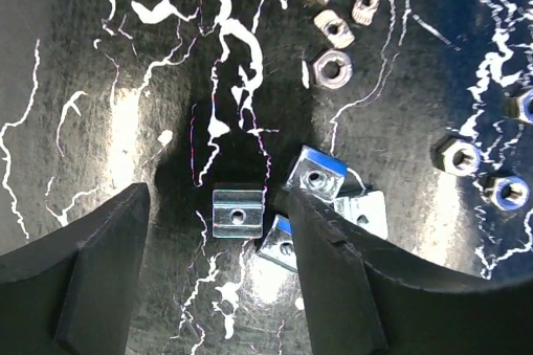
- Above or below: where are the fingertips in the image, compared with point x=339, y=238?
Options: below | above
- above
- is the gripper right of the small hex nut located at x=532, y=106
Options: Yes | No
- No
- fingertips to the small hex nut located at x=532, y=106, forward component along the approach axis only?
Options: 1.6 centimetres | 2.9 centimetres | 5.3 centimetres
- 2.9 centimetres
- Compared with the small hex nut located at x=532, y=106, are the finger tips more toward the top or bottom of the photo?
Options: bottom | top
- bottom
